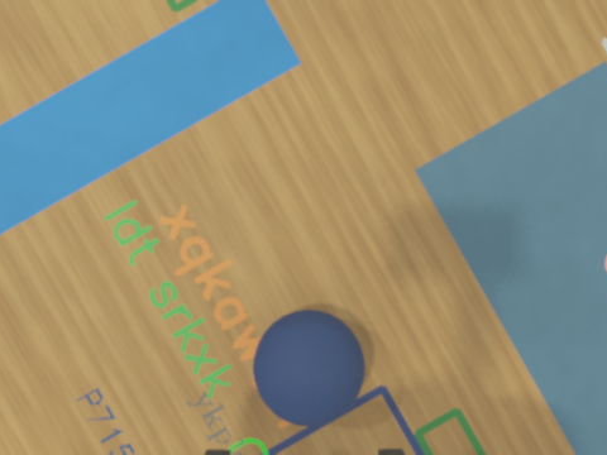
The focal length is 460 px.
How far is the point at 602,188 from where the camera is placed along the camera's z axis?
0.610 ft

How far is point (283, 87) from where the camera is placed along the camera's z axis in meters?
0.184

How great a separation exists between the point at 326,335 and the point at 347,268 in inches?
1.54

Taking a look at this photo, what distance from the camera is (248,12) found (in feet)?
0.603

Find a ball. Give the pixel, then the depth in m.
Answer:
[309, 368], 0.146 m

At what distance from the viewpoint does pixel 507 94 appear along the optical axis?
0.608ft

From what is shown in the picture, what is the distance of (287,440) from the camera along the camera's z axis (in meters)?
0.185

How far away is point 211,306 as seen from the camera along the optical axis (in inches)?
7.27

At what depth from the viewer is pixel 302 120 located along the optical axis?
7.26 inches

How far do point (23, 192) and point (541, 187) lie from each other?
0.680 ft

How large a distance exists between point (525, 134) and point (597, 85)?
0.115ft

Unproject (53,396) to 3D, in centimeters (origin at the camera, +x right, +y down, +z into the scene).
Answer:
(-10.0, 6.8, 18.4)

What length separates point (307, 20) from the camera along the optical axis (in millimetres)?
184

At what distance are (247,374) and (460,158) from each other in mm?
122

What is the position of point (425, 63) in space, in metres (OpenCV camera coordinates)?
(0.049, -0.065, 0.185)
